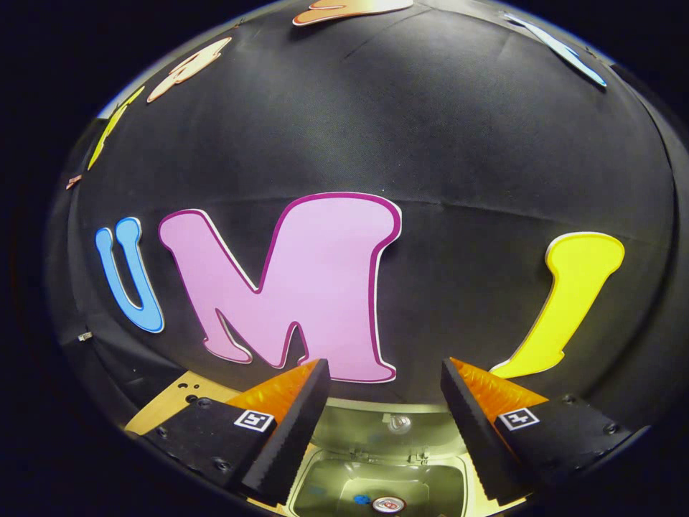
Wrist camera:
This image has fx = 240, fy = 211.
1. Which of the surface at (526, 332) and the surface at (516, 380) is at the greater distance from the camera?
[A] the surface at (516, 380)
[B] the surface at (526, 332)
[A] the surface at (516, 380)
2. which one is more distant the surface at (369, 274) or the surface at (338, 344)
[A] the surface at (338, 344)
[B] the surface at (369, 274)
[A] the surface at (338, 344)
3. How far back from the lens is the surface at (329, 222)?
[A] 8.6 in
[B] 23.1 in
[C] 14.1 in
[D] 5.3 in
[A] 8.6 in
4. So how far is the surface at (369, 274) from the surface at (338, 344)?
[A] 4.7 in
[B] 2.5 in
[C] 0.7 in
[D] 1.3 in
[A] 4.7 in
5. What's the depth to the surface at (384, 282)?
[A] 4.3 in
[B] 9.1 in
[B] 9.1 in
